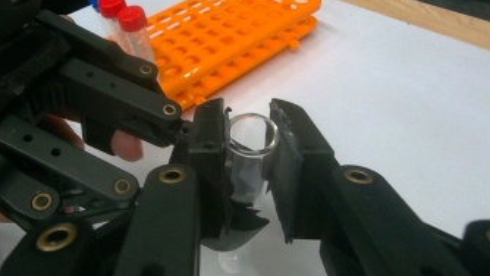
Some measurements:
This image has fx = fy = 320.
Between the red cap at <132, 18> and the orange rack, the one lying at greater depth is the orange rack.
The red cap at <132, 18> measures 2 centimeters across.
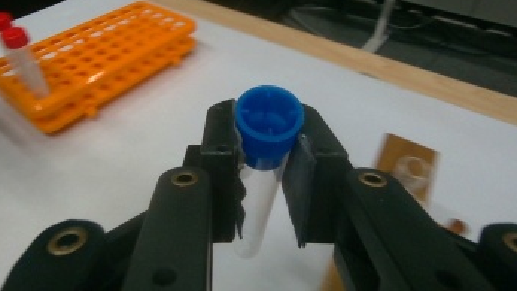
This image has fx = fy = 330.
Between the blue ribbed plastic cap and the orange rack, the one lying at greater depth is the orange rack.
